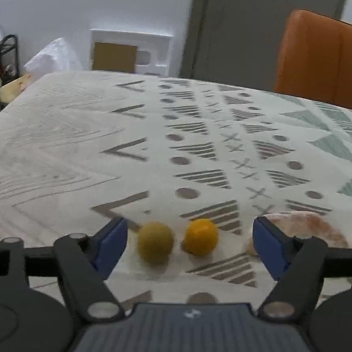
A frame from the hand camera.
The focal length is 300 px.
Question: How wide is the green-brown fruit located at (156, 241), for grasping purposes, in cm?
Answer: 2.3 cm.

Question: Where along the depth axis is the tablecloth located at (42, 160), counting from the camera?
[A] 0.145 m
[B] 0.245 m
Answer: [B] 0.245 m

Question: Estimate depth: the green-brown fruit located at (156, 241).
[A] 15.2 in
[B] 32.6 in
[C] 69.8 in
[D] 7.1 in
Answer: [D] 7.1 in

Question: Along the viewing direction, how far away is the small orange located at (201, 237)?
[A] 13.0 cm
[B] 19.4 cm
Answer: [B] 19.4 cm

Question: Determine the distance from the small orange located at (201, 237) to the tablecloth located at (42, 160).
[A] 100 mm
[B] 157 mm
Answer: [B] 157 mm

